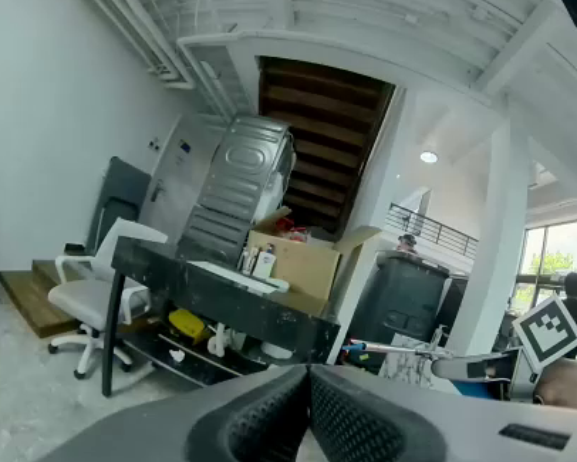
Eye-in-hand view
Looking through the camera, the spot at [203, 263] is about 1.146 meters away.
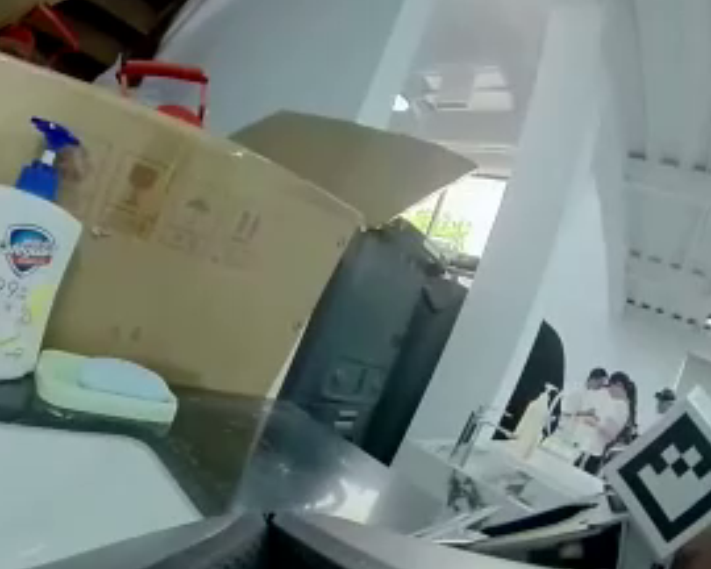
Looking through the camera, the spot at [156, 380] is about 0.350 meters away.
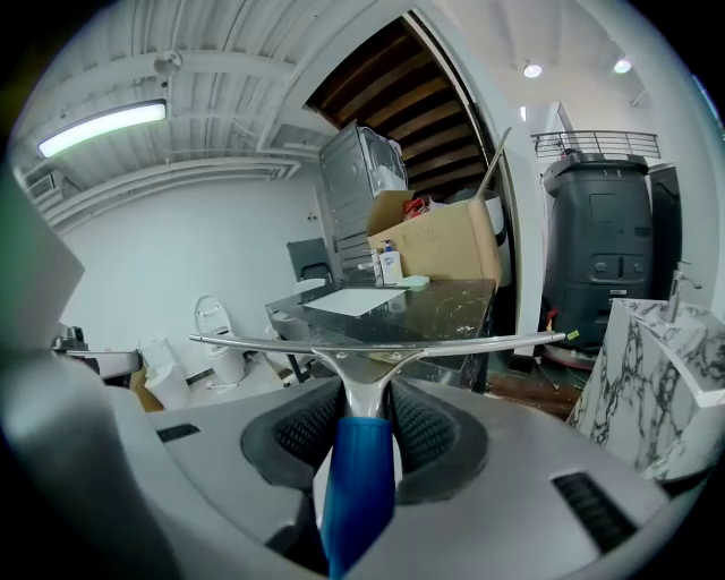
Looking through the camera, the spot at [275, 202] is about 2.504 meters away.
